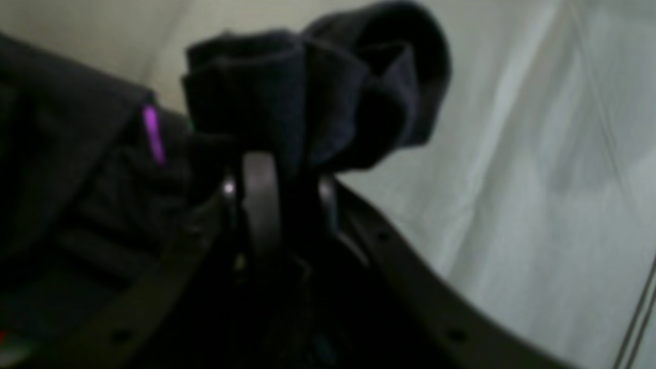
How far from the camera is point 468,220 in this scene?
0.262 metres

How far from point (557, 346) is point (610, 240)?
85mm

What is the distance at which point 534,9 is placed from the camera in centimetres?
30.3

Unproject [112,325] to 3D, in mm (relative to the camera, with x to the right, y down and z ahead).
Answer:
(-35, 23, 57)

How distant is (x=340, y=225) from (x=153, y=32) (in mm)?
220

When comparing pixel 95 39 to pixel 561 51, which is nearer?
pixel 95 39

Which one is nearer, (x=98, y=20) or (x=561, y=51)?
(x=98, y=20)

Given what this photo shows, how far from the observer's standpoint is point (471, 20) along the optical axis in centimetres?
29.2

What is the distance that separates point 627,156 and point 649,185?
0.026m

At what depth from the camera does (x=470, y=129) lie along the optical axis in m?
0.275

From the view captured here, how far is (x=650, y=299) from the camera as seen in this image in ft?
0.899

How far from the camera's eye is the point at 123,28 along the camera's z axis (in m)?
0.240

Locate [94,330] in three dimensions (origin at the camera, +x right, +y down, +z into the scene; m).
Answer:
(-0.038, 0.024, 0.055)

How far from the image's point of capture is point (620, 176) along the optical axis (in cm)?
28.9

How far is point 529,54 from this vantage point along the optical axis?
0.295 m

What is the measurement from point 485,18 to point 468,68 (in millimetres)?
44

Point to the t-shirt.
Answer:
(325, 91)
